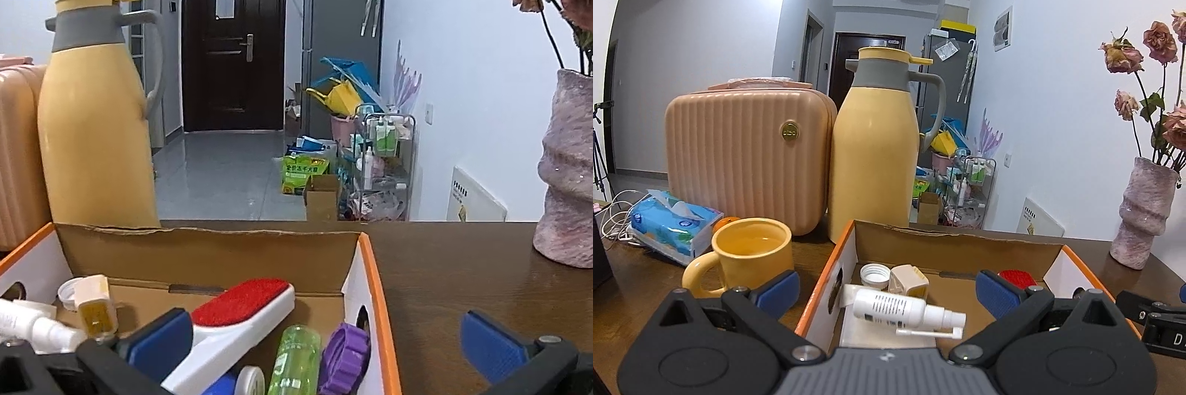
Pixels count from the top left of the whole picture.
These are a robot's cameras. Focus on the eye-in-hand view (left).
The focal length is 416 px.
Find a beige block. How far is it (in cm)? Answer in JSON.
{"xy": [93, 302], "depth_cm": 29.9}
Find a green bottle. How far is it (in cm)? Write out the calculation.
Location: (293, 373)
Opposite edges: (271, 373), (318, 378)
Span in the image = sqrt((318 - 271)^2 + (378 - 373)^2) = 47 px
Real span: about 3.0 cm
Distance from the camera = focal length * real span / span in the image = 416 * 3.0 / 47 = 26.6 cm
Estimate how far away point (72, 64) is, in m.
0.358
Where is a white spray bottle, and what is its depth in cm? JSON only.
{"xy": [29, 325], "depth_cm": 21.6}
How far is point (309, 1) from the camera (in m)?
2.595
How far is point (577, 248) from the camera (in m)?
0.447
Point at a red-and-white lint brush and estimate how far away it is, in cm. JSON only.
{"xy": [236, 319], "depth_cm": 26.8}
